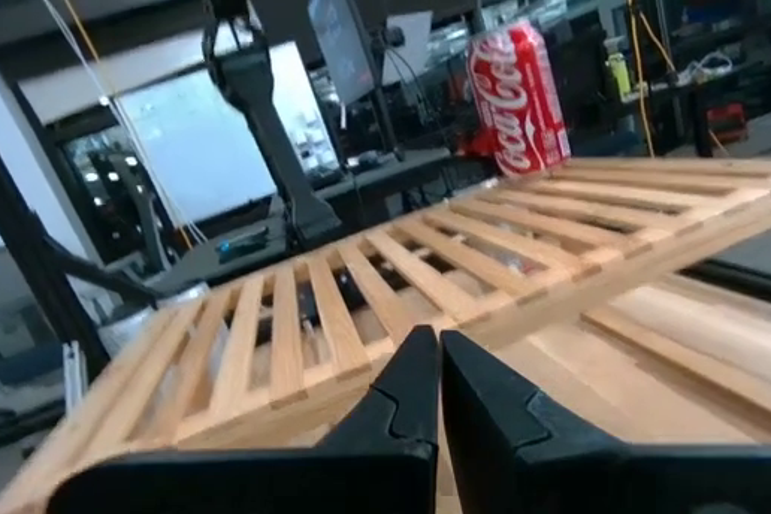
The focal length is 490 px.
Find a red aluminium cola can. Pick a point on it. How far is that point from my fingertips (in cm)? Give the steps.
Where the fingertips would meet: pixel (449, 344), depth: about 10.9 cm
Red aluminium cola can: pixel (540, 145), depth: about 38.4 cm
Ahead = object depth - fingertip depth = 38.4 - 10.9 = 27.5 cm
Right of the fingertips: about 9.9 cm
Down from the fingertips: about -11.0 cm
Total distance = sqrt(ahead^2 + right^2 + down^2) = sqrt(27.5^2 + 9.9^2 + (-11.0)^2) = 31.2 cm
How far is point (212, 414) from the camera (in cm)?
16.7
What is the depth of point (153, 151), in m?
3.40
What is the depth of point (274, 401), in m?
0.17
